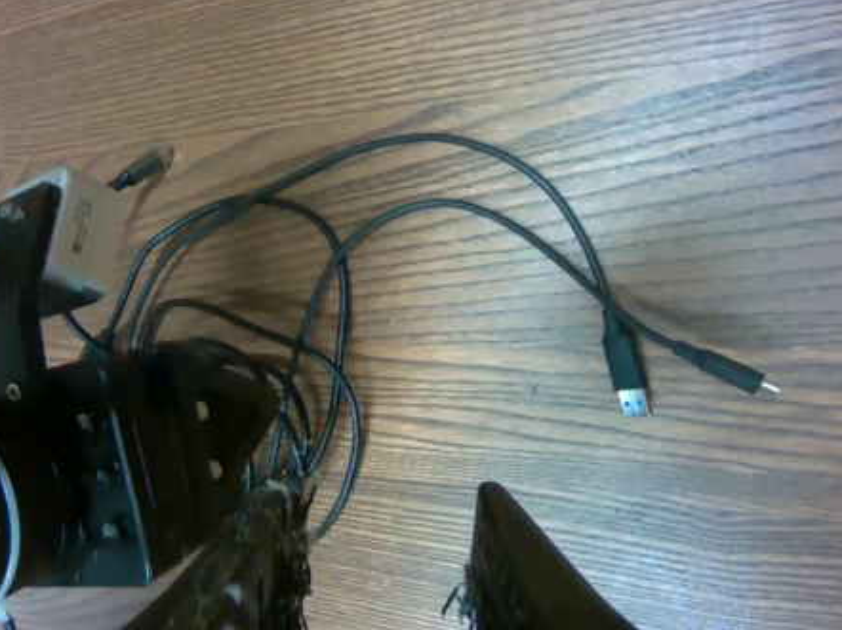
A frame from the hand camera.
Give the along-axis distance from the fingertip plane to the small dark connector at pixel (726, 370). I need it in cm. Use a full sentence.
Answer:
Moving straight along its axis, the tool tip reaches the level of the small dark connector at pixel (726, 370) after 14.6 centimeters.
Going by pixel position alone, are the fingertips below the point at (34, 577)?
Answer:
No.
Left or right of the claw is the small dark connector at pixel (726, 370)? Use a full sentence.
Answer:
From the hand's current position, the small dark connector at pixel (726, 370) is to the right.
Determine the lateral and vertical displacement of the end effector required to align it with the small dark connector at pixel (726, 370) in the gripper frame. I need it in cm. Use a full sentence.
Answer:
To center the small dark connector at pixel (726, 370) on the tool axis, the gripper moves 13.6 centimeters right and 6.7 centimeters down.
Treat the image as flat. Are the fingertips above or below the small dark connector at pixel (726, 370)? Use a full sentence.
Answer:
The fingertips appear below the small dark connector at pixel (726, 370) in the image.
